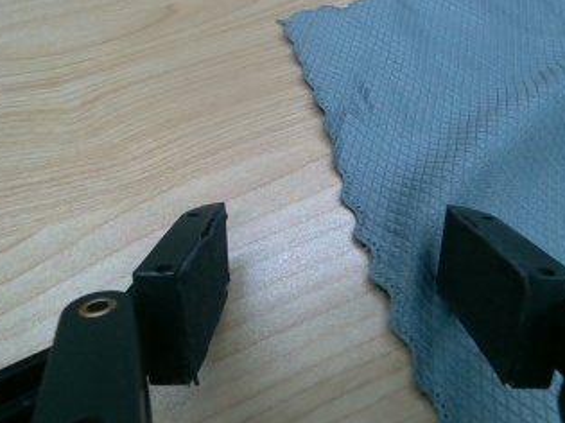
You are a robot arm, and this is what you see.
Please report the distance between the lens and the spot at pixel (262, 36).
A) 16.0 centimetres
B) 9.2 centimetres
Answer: A) 16.0 centimetres
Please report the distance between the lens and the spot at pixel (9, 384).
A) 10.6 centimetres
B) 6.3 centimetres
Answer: B) 6.3 centimetres
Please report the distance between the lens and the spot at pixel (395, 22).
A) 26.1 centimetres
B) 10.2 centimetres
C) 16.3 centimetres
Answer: C) 16.3 centimetres
